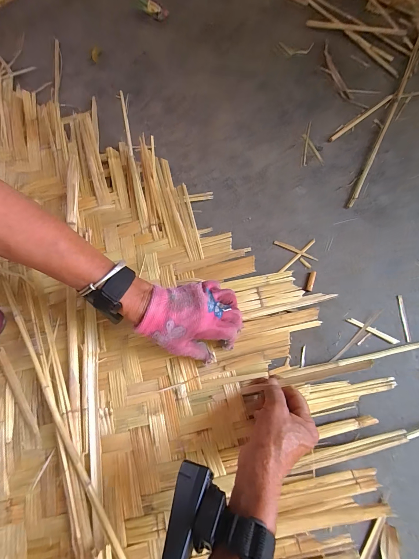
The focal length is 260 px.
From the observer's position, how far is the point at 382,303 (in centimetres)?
40.1

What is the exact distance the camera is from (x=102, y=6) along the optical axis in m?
0.672

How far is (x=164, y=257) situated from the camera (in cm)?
40.5

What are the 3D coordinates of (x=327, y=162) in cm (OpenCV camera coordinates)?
(21.8, -21.7, 48.9)

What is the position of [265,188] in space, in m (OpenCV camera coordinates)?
(0.099, -0.162, 0.469)

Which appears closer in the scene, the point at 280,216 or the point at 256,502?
the point at 256,502

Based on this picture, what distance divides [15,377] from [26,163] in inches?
14.99

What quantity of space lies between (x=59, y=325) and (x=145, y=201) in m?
0.232

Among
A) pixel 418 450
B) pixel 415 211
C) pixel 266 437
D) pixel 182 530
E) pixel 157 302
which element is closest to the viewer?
pixel 182 530

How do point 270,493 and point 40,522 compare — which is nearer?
point 270,493

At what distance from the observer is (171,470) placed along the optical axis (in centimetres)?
32.5

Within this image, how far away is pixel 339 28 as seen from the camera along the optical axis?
574mm

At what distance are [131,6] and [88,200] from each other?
55.7 centimetres

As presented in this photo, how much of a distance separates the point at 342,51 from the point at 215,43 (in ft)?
0.902

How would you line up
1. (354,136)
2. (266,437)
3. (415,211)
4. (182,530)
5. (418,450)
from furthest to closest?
(354,136) > (415,211) > (418,450) > (266,437) > (182,530)

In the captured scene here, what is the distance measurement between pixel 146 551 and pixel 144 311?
0.276 m

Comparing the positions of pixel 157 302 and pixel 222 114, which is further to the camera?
pixel 222 114

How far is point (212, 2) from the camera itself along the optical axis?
2.235 feet

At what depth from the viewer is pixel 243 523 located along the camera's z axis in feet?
0.700

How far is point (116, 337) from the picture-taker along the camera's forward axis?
38.1 centimetres

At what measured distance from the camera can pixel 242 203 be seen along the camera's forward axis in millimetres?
464

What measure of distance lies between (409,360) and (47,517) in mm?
513

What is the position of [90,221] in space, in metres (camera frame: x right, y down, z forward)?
(-0.199, -0.096, 0.441)
